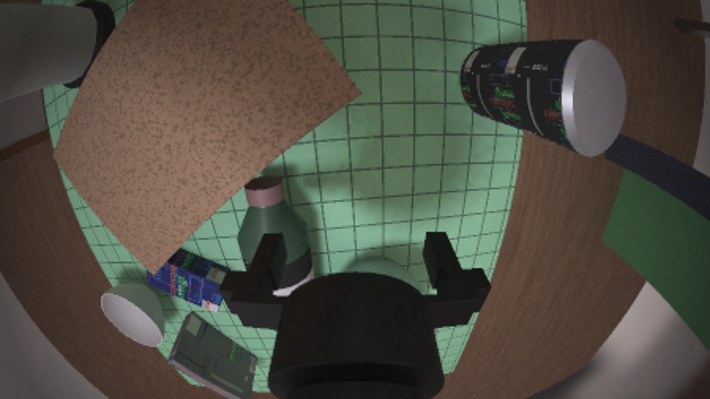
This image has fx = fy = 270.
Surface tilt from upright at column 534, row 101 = 0 degrees
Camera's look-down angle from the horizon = 64 degrees
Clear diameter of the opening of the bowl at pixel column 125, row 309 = 9 centimetres
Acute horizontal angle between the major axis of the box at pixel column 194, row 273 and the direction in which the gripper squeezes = 27 degrees
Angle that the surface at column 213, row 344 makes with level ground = 90 degrees
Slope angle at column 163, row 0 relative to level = 0 degrees
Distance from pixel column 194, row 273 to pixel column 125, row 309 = 18 centimetres
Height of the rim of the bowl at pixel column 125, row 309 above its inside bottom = 5 centimetres
